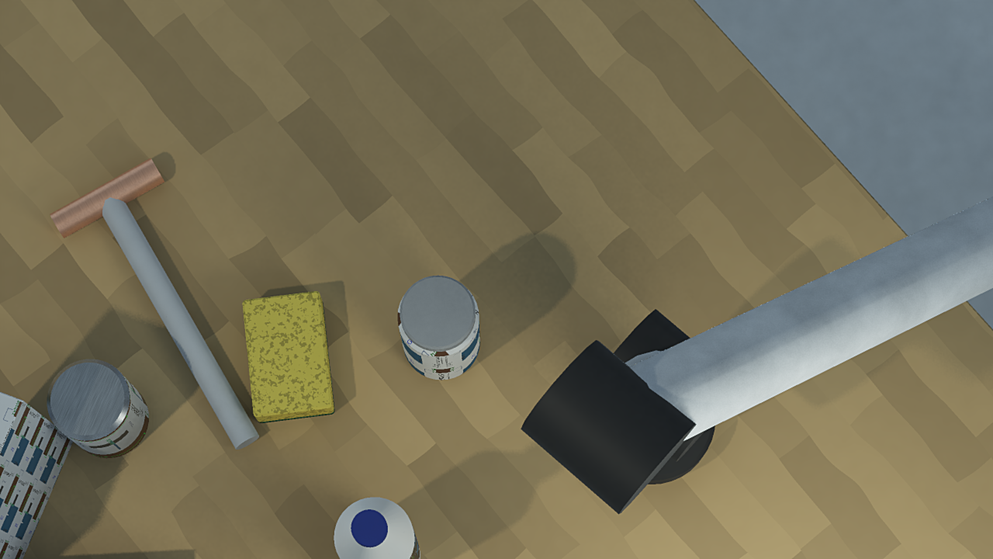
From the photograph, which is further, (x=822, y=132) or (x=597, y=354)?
(x=822, y=132)

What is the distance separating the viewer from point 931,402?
74.49 inches

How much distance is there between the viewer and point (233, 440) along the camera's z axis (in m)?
1.863

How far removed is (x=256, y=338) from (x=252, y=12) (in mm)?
342

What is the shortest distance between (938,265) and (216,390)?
26.84 inches

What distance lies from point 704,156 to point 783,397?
24.9cm

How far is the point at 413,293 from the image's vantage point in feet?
5.838

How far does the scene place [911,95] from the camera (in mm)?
2902

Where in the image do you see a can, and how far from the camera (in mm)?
[98,408], 1779 mm

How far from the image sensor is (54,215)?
75.23 inches

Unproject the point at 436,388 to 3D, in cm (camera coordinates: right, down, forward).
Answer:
(-5.7, 10.3, 189.5)

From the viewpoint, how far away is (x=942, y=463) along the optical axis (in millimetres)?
1878

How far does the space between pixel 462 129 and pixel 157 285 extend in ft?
1.088

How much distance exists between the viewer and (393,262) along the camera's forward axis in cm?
192.5

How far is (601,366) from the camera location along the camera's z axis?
147.1cm

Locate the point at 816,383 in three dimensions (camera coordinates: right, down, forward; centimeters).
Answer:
(30.3, 9.8, 189.7)

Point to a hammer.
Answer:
[158, 287]

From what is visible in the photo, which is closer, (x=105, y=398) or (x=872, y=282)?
(x=872, y=282)

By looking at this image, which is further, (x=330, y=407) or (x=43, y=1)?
(x=43, y=1)
